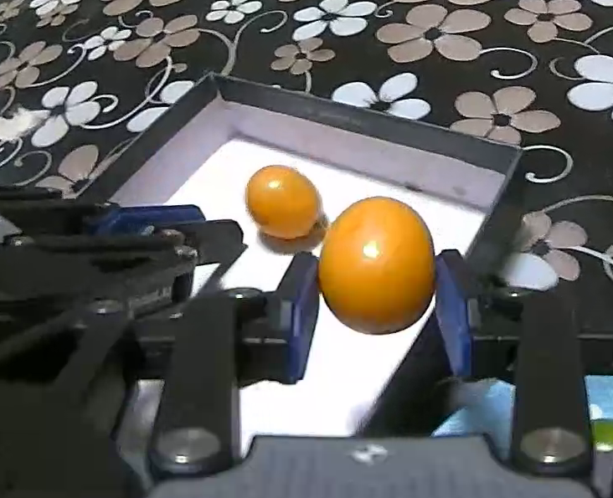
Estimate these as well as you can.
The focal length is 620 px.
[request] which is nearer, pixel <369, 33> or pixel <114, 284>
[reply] pixel <114, 284>
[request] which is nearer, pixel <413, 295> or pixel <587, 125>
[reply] pixel <413, 295>
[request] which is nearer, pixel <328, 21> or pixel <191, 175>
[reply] pixel <191, 175>
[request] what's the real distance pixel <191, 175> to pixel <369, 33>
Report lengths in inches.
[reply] 6.1
